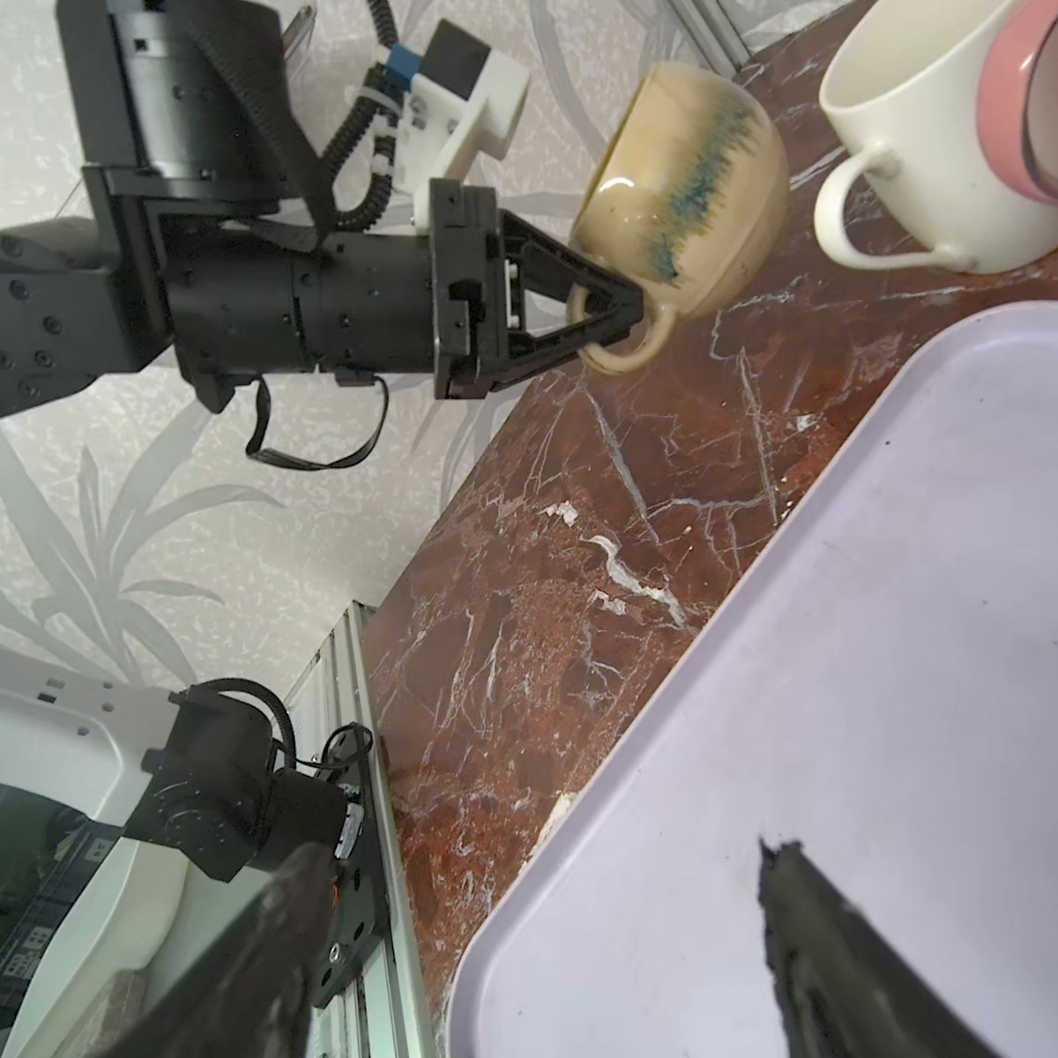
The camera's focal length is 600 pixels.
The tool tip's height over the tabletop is 5.9 inches.
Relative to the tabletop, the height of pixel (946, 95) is 3.6 inches.
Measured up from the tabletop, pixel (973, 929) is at 0.0 inches.
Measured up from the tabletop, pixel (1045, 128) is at 2.5 inches.
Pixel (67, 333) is 10.9 inches above the tabletop.
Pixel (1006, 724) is 0.0 inches above the tabletop.
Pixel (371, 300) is 7.8 inches above the tabletop.
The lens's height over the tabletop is 8.6 inches.
